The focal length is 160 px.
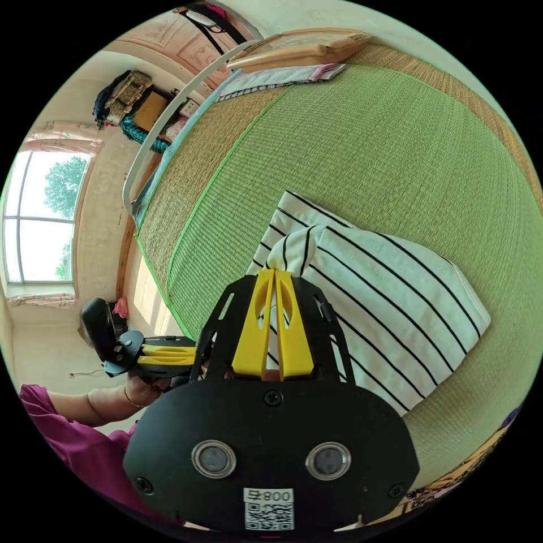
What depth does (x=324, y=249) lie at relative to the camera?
173mm

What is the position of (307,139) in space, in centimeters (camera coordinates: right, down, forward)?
(5.7, -22.1, 19.5)

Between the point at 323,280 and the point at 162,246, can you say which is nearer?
the point at 323,280

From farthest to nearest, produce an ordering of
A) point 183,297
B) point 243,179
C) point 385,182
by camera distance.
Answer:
point 183,297 > point 243,179 > point 385,182

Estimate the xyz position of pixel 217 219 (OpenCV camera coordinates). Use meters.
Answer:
(-0.102, -0.107, 0.272)

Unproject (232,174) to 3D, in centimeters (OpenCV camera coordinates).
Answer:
(-7.7, -19.5, 26.0)

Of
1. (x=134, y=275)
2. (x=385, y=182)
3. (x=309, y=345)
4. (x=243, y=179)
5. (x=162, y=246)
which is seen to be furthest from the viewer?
(x=134, y=275)

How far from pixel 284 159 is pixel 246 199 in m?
0.093

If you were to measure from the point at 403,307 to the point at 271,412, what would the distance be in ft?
0.578

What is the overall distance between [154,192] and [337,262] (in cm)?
60.9

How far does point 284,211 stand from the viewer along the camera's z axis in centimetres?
19.1

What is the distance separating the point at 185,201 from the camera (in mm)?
326

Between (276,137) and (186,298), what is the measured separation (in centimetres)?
36.2

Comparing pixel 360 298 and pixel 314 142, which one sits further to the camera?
pixel 314 142

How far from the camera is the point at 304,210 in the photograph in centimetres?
18.2

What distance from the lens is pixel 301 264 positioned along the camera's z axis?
18.3cm

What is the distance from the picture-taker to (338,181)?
0.181m

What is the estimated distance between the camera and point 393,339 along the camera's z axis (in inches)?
5.58

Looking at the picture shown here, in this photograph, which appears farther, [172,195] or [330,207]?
[172,195]

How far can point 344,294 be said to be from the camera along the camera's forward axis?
0.167m

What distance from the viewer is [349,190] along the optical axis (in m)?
0.175

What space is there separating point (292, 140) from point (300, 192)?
10.8 centimetres

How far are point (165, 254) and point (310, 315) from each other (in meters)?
0.416
